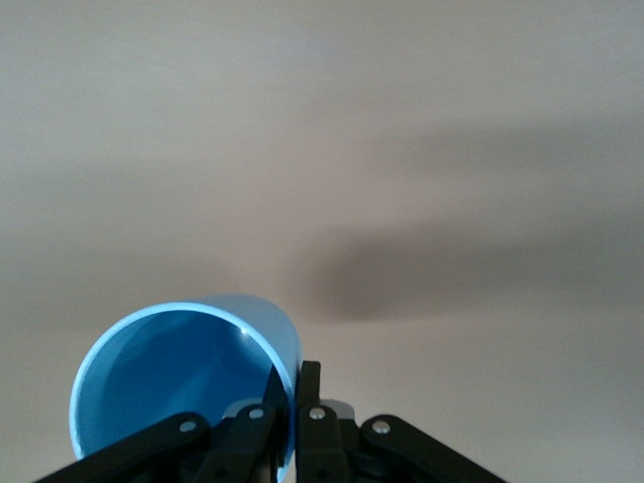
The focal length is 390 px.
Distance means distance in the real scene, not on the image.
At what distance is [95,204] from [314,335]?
0.697ft

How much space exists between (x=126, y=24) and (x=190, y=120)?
0.07 m

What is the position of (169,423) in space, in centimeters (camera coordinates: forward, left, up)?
(11.0, 4.4, -5.1)

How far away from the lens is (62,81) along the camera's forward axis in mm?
284

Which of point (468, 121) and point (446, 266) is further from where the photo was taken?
point (446, 266)

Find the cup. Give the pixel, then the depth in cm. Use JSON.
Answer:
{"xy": [181, 386], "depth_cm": 19.3}

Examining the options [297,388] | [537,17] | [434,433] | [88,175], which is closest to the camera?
[297,388]

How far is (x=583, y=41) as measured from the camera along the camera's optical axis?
24.9cm

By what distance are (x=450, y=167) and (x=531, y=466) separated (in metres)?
0.31

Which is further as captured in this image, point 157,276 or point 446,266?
point 157,276

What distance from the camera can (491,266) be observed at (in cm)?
30.6

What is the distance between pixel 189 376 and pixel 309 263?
14.2cm

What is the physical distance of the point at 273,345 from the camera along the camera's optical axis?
0.14 metres

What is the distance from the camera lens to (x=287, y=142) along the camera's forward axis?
0.939 feet

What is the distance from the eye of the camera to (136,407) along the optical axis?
16.8 centimetres

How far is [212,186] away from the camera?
303 millimetres

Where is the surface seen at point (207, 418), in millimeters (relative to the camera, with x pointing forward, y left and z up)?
(194, 59, -88)

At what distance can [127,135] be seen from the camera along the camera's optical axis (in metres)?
0.29
